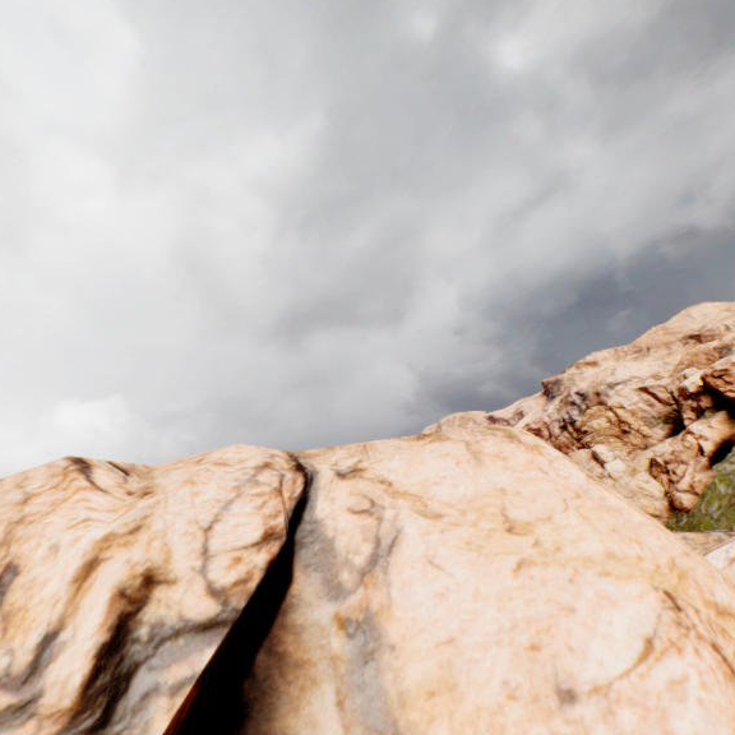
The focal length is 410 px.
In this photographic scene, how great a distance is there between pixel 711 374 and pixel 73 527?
4903 cm

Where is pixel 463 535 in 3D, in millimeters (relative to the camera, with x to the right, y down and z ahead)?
(1719, 3048, 7234)

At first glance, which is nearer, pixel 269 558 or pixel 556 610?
pixel 269 558

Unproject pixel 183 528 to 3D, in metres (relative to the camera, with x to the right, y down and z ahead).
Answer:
(-2.54, 2.25, 5.48)

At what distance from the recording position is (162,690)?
3.82 m

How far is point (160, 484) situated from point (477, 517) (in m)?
5.62

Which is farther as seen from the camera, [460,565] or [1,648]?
[460,565]

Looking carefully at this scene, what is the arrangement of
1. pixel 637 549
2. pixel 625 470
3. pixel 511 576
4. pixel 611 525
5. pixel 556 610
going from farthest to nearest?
pixel 625 470
pixel 611 525
pixel 637 549
pixel 511 576
pixel 556 610

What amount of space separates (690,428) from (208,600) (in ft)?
154

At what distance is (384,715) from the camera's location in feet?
15.9

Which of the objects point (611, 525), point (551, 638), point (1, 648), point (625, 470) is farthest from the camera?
point (625, 470)

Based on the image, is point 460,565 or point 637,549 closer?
point 460,565

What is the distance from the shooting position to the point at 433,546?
6.97m

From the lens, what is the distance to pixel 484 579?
648 cm

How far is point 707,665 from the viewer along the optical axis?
5.62m

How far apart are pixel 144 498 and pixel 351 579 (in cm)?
339

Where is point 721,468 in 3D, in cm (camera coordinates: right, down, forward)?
(2929, 862, 3409)

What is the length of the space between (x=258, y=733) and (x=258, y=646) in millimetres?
933

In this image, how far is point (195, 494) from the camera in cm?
613

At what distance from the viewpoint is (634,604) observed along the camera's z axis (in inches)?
248

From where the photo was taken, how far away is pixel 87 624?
4.06 metres

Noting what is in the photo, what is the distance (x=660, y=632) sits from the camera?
5.94 metres

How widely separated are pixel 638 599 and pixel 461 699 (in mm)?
3417
